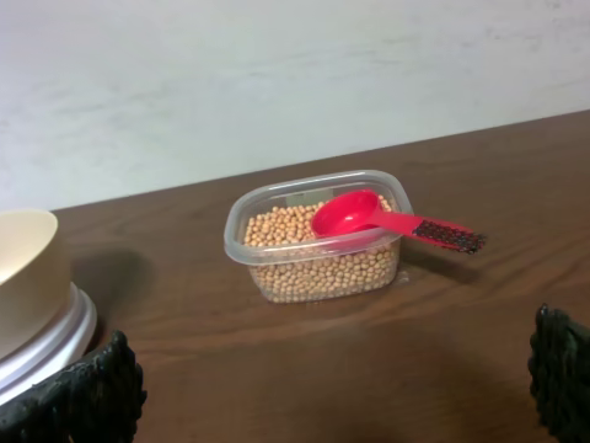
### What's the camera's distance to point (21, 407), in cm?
~7.2 cm

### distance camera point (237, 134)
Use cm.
~59.2 cm

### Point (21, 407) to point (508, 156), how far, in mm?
~557 mm

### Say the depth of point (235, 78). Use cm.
~55.2 cm

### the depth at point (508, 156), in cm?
~50.6 cm

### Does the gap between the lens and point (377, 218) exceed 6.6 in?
Yes

